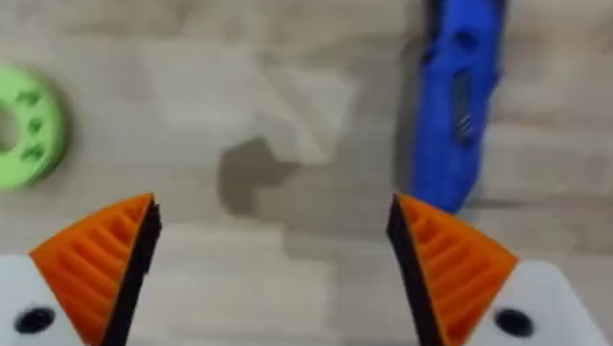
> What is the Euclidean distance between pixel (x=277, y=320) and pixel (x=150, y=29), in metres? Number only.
0.25
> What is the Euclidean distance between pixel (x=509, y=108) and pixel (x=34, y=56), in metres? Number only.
0.36
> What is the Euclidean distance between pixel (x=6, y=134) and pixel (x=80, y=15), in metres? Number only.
0.11
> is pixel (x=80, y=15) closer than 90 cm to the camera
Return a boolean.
true
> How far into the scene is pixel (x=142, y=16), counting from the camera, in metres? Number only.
0.37
